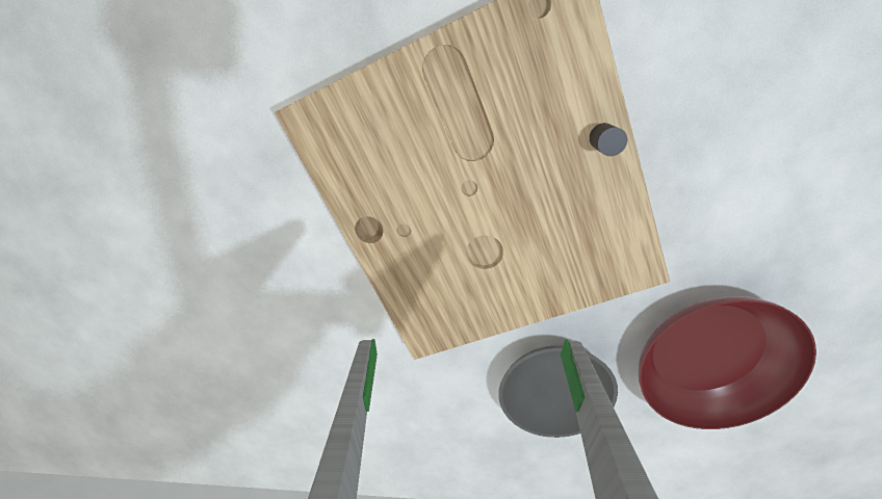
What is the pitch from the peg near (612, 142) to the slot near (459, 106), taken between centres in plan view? 82mm
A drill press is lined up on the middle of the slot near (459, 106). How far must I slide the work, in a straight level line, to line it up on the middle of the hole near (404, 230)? 83mm
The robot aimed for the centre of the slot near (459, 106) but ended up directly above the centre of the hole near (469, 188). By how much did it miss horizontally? 48mm
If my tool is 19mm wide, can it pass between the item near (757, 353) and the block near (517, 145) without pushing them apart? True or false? True
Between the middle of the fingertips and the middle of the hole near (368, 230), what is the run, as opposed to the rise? 68mm
